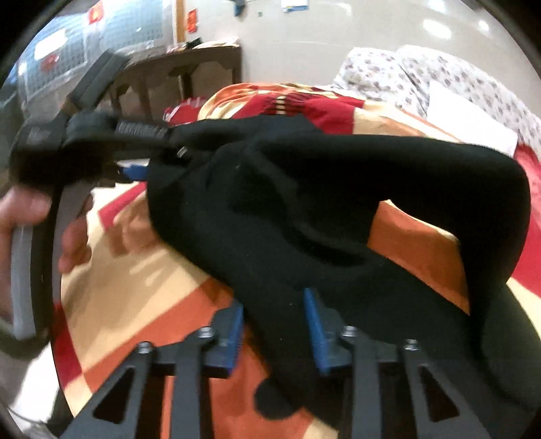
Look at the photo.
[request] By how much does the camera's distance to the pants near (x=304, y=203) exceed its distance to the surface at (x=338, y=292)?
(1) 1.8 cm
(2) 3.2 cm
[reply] 2
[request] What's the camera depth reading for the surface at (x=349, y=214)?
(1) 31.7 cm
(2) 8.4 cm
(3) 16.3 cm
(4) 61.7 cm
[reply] 3
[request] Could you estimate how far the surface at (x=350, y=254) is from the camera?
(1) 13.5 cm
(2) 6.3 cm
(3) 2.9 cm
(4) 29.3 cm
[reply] 1
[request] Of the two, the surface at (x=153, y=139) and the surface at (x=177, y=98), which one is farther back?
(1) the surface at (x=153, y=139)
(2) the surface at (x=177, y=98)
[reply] 2
